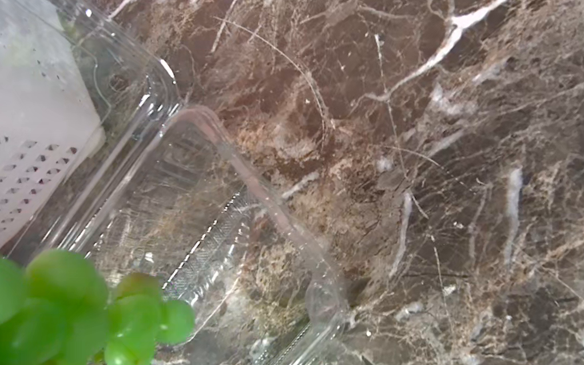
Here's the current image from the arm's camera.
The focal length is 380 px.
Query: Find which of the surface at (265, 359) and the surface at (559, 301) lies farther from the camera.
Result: the surface at (265, 359)
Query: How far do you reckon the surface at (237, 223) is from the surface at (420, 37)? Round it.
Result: approx. 6 inches
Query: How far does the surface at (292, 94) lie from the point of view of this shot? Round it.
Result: approx. 10 inches
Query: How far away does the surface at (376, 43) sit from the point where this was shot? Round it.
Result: approx. 9 inches
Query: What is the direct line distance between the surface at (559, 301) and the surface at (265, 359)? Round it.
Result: approx. 6 inches
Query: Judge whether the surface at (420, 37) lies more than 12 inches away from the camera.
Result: no
